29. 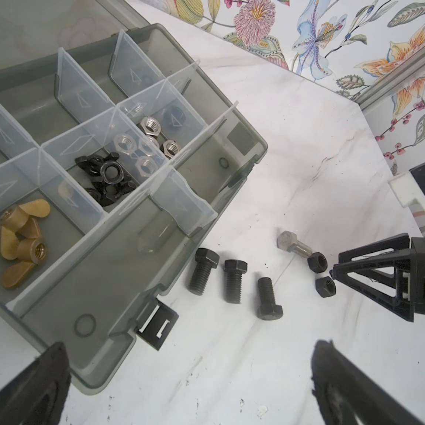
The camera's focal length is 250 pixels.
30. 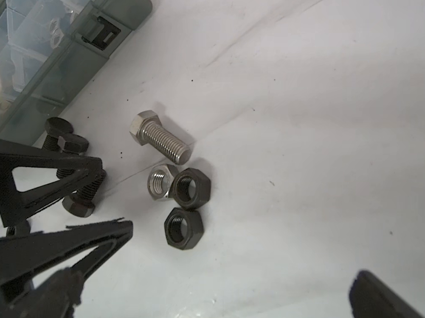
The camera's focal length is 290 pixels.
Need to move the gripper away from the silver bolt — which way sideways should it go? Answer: right
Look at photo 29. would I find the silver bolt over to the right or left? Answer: right
